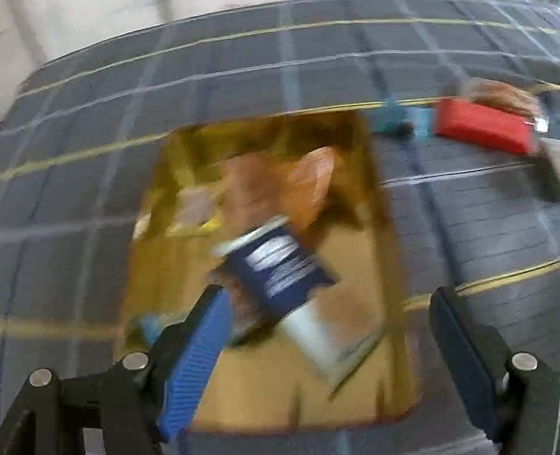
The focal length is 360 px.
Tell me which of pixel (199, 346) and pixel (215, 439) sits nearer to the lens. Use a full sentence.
Of pixel (199, 346) and pixel (215, 439), the one in front from the camera's view is pixel (199, 346).

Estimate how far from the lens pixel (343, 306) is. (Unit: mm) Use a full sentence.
Judging by eye, pixel (343, 306) is 223 mm from the camera.

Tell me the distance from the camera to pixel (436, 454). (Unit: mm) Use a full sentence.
Pixel (436, 454) lies at roughly 174 mm from the camera.

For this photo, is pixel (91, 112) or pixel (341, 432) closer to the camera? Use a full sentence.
Of pixel (91, 112) and pixel (341, 432), the shallower in depth is pixel (341, 432).

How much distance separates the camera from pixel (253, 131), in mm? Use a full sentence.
From the viewpoint of this photo, pixel (253, 131) is 302 mm away.

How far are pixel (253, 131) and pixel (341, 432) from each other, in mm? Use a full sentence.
From pixel (253, 131) to pixel (341, 432) it is 247 mm.

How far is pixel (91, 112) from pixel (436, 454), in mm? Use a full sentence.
Measured in 3D, the distance from pixel (91, 112) to pixel (436, 454) is 536 mm.

